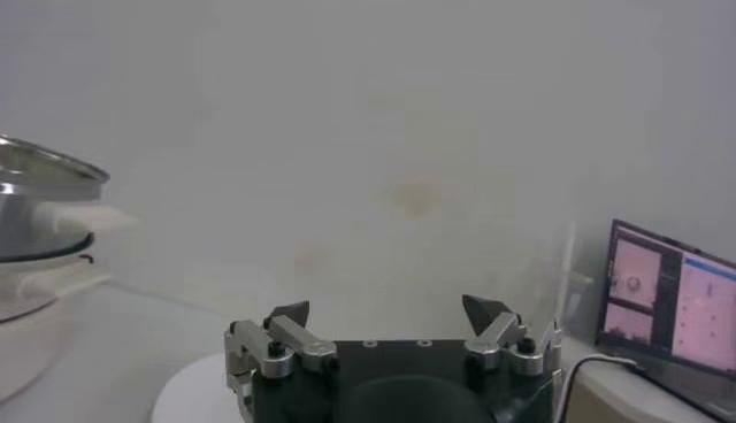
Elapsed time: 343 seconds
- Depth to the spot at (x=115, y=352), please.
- roughly 47.5cm
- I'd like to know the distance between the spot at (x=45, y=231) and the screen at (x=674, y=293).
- roughly 100.4cm
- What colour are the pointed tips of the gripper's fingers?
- Black
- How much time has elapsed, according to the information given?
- The elapsed time is 343 seconds.
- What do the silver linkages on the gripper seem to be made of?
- Metal
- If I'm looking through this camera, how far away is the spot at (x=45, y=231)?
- roughly 32.3cm
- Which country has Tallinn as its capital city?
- Estonia
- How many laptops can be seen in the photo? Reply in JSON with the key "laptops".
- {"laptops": 1}
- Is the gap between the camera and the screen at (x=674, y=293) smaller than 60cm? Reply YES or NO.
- NO
